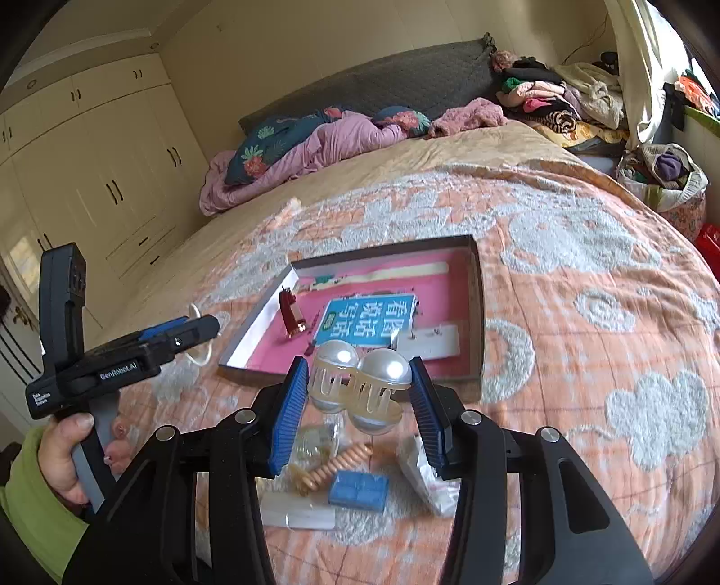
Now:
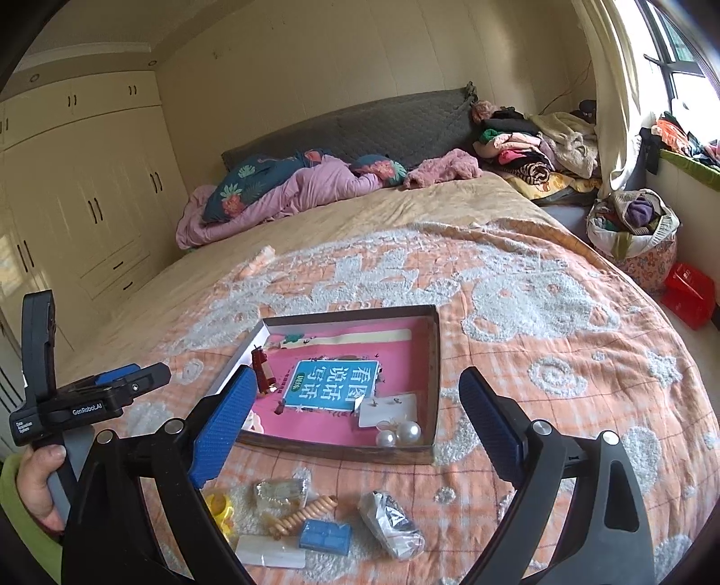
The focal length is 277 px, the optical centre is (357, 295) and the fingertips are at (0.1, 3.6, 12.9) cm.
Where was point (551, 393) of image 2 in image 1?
[600, 327]
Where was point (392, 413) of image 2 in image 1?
[432, 345]
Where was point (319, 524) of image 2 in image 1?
[352, 476]
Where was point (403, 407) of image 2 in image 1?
[444, 338]
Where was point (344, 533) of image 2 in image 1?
[379, 485]
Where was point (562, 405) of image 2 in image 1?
[612, 340]
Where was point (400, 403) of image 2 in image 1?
[440, 335]
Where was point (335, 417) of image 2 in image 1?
[369, 353]
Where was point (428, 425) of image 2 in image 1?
[472, 356]
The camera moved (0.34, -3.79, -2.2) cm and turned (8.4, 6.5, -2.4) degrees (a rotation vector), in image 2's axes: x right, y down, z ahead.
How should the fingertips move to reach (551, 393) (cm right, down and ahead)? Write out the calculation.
Same point in image 1: (600, 327)
Lens distortion: too large to triangulate
Depth ≈ 24.0 cm
Right of the camera ≈ 21.7 cm
Down from the camera ≈ 11.0 cm
From the fingertips = (right, down, depth) − fingertips = (21.7, 11.0, 24.0) − (0.1, 3.6, 12.9) = (21.6, 7.4, 11.1) cm
Between the fingers? no
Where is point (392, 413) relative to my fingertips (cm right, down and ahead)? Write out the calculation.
Same point in image 1: (432, 345)
Lens distortion: too large to triangulate
Depth ≈ 28.0 cm
Right of the camera ≈ 3.8 cm
Down from the camera ≈ 12.8 cm
From the fingertips = (right, down, depth) − fingertips = (3.8, 12.8, 28.0) − (0.1, 3.6, 12.9) = (3.7, 9.2, 15.1) cm
Between the fingers? no
